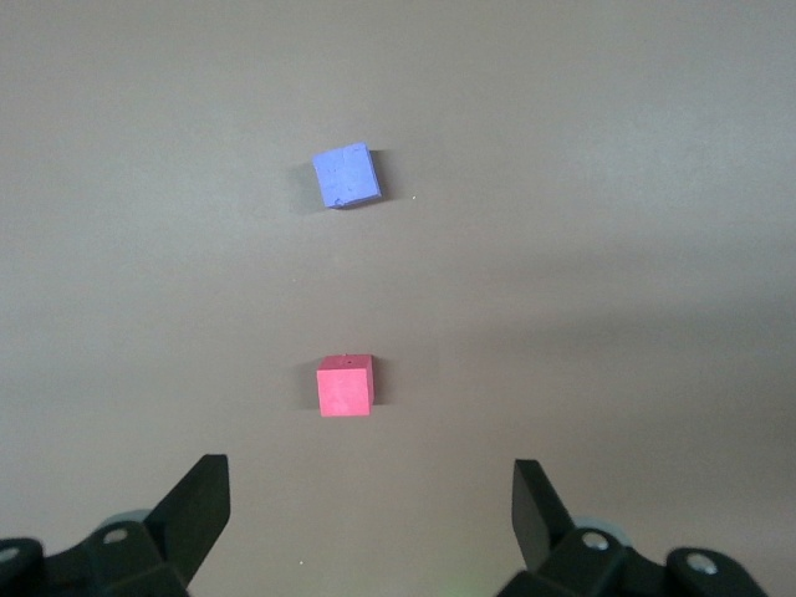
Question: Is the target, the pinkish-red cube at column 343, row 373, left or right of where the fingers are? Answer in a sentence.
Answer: Relative to my fingers, the pinkish-red cube at column 343, row 373 is on my left.

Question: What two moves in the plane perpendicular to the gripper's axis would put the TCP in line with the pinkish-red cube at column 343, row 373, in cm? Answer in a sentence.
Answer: In gripper coordinates, pointing the fingers straight at the pinkish-red cube at column 343, row 373 calls for a shift of 5.9 cm to the left and 5.7 cm down.

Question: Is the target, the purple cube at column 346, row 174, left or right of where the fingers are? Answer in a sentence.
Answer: Relative to my fingers, the purple cube at column 346, row 174 is on my left.

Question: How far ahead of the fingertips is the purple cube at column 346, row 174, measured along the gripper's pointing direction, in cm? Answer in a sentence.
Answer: In the gripper's forward direction, the gap from the tips to the purple cube at column 346, row 174 measures 38.8 cm.

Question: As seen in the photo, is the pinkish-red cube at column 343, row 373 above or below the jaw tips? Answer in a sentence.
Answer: The pinkish-red cube at column 343, row 373 appears above the jaw tips in the photo.

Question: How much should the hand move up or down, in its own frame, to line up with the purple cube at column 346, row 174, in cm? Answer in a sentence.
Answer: The up/down offset of the purple cube at column 346, row 174 from the tool axis, in the gripper frame, is 17.2 cm up.

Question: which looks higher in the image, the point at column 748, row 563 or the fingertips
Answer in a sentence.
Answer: In the image, the fingertips appear higher than the point at column 748, row 563.

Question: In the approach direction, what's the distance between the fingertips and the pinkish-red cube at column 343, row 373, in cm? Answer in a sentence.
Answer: Along the gripper's pointing direction, the pinkish-red cube at column 343, row 373 lies ahead of the fingertips by 40.6 cm.

